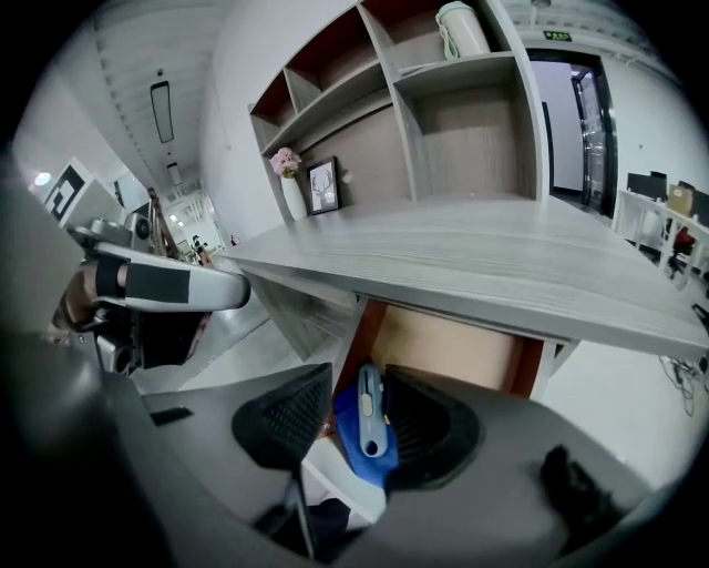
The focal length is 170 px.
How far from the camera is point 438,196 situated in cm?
35.7

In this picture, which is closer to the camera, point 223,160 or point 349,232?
point 349,232

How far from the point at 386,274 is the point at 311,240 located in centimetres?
16.9

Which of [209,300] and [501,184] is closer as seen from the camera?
[209,300]

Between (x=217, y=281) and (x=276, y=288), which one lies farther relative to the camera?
(x=276, y=288)

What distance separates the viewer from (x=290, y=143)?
552 millimetres

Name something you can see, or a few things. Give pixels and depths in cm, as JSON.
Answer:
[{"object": "open drawer", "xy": [454, 346], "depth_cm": 16.7}, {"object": "slim pale cutter", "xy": [369, 411], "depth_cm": 15.0}]

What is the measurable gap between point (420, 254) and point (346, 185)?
603 mm

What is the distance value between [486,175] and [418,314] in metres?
0.40

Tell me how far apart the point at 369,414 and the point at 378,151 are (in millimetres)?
626

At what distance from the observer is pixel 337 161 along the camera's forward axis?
0.54 m

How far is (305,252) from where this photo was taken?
186 mm

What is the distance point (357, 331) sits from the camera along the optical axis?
181 millimetres

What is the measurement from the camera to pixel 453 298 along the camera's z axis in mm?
70

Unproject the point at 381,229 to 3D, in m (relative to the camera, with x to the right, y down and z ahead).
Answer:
(0.027, -0.066, 0.191)

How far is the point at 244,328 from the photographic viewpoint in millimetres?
808

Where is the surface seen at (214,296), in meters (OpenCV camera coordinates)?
(-0.088, 0.008, 0.083)

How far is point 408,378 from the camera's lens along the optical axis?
8.2cm
